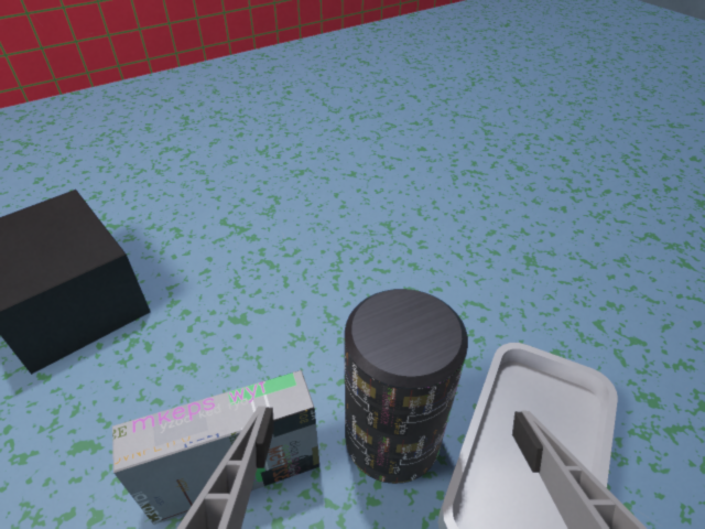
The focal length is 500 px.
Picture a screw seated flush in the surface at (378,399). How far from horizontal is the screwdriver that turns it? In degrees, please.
about 0°
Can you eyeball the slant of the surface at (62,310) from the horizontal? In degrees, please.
about 90°
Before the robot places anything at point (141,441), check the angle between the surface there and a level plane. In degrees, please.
about 0°
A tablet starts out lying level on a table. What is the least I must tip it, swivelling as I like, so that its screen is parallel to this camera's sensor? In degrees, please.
about 46°
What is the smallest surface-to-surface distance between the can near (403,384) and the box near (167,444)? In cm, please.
about 2.0 cm
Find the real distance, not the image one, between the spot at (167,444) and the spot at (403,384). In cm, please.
about 13.0 cm
